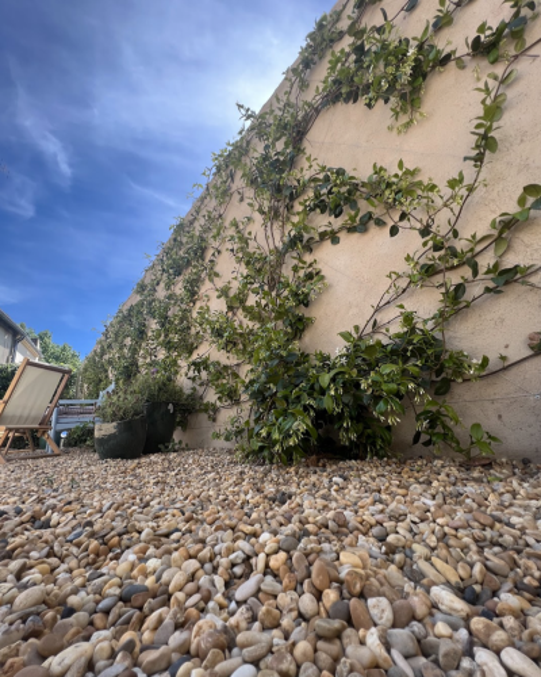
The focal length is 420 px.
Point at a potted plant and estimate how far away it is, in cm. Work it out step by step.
Location: (162, 406)
Edge pixels: (158, 370), (161, 450)
Size in the image = sqrt((161 - 158)^2 + (450 - 370)^2) = 80 px
Actual size: about 75.0 cm
Distance from the camera = focal length * actual size / size in the image = 420 * 75.0 / 80 = 393.8 cm
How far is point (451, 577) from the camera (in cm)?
137.2
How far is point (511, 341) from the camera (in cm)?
218.2
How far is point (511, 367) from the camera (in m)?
2.18
